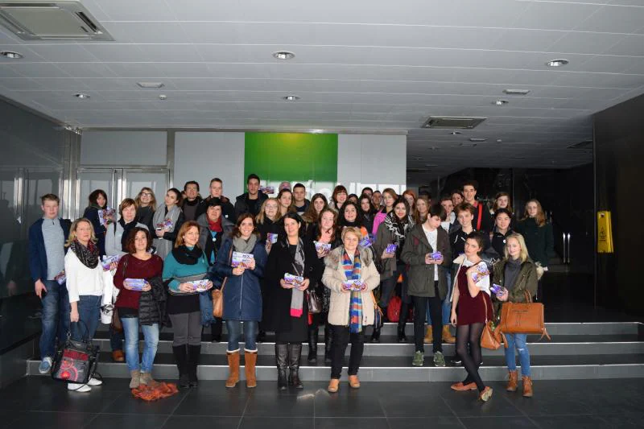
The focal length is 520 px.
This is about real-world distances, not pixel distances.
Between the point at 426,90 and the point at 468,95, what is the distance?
0.73 meters

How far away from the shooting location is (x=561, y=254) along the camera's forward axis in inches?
674

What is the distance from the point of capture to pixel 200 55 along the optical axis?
607 cm

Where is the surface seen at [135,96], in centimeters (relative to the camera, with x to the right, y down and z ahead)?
(-291, -184, 811)

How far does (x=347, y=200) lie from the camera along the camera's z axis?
22.4 feet

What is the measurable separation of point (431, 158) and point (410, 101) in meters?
7.06

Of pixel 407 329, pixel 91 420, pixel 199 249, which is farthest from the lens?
pixel 407 329

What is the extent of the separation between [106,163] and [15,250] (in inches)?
107

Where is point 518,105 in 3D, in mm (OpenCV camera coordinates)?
(3157, -1756, 8328)

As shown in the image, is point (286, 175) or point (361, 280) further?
point (286, 175)

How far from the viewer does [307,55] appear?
6.01 metres

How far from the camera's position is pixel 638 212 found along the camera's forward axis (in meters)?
7.82

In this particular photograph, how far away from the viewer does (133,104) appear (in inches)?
339

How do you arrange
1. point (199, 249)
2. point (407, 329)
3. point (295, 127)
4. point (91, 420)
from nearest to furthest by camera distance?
point (91, 420) → point (199, 249) → point (407, 329) → point (295, 127)

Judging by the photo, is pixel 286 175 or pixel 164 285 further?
pixel 286 175

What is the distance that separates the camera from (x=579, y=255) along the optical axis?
16.7 m

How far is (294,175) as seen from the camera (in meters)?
10.9

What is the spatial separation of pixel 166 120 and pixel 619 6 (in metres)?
7.77

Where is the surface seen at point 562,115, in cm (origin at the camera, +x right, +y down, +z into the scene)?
(418, -172, 903)

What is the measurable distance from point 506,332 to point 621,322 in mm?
3286

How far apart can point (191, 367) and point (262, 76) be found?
12.3ft

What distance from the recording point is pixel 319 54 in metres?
5.95

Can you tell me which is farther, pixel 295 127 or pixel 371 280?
pixel 295 127
